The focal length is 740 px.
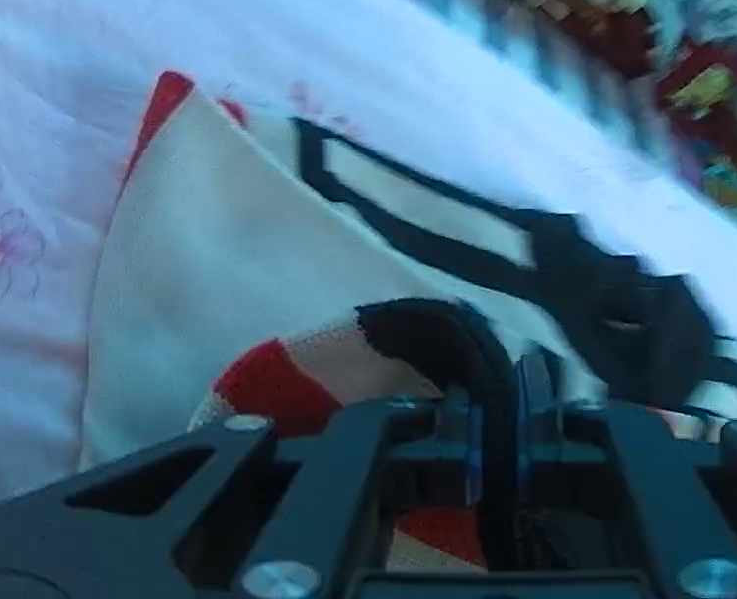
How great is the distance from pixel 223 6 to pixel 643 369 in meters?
0.257

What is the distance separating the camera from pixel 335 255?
0.246 m

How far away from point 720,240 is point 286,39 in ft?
1.113

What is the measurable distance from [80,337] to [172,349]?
2.8 cm

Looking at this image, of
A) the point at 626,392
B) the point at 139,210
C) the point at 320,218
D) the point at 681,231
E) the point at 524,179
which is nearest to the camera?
the point at 139,210

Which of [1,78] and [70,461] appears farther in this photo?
[1,78]

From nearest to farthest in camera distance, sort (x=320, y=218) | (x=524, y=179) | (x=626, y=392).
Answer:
1. (x=320, y=218)
2. (x=626, y=392)
3. (x=524, y=179)

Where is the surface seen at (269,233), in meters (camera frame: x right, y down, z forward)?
(-0.032, -0.020, 0.233)

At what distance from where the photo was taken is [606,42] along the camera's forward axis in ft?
3.830

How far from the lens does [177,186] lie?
21.8 cm

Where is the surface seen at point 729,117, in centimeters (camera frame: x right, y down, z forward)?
(69.3, -34.3, 126.5)

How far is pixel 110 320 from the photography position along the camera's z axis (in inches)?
7.84

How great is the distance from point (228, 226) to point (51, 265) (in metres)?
0.057

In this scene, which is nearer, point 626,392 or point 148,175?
point 148,175

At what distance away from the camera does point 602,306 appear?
0.339m

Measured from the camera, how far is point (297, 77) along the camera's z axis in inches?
12.12

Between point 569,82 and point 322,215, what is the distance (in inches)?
37.83

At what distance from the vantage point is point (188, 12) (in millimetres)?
288

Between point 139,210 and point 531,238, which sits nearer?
point 139,210

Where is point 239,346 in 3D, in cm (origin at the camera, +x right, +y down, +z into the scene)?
(-3.8, 1.4, 21.4)

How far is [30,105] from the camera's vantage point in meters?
0.221

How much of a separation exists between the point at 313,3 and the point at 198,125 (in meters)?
0.151

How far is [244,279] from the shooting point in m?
0.223
